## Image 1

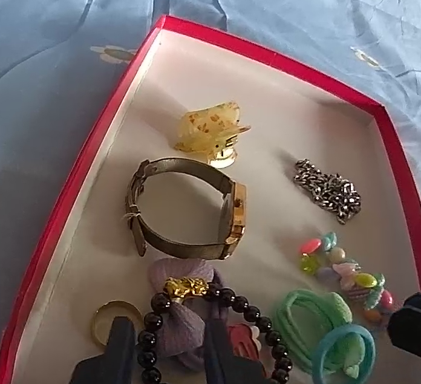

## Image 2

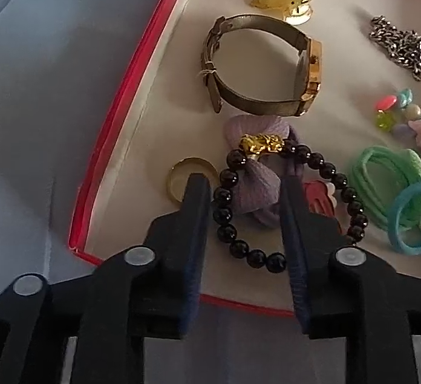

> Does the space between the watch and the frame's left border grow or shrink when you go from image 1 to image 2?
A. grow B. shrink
A
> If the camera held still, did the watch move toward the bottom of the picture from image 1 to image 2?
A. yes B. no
B
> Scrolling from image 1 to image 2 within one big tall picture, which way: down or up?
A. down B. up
A
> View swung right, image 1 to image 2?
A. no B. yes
A
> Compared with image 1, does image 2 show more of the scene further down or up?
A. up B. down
B
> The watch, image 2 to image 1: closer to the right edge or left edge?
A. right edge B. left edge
B
